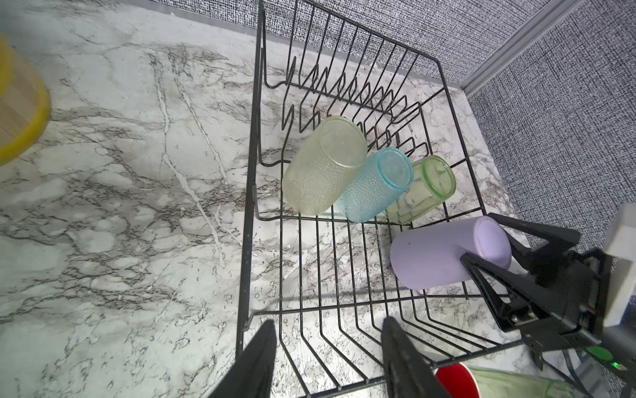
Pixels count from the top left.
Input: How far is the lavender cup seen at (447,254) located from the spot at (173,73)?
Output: approximately 439 mm
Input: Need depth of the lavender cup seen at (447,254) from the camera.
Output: approximately 262 mm
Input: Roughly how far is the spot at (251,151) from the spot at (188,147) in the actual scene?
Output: approximately 148 mm
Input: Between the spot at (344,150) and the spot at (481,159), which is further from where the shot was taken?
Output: the spot at (481,159)
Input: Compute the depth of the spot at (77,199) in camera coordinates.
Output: approximately 236 mm
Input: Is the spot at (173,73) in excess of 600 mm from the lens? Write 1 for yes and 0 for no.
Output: 0
